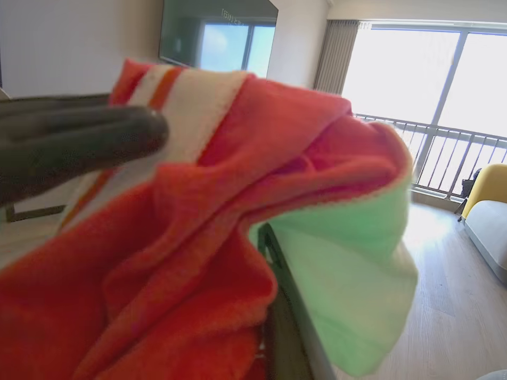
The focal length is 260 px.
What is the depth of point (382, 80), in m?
3.140
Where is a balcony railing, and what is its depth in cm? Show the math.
Position in the image: (451, 151)
Edge pixels: (427, 189), (437, 126)
Apparent span = sqrt((437 - 427)^2 + (189 - 126)^2) = 64 px
Actual span: about 73.8 cm
Distance = focal length * actual span / apparent span = 260 * 73.8 / 64 = 299.8 cm
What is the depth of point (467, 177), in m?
2.873
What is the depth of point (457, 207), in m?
2.832
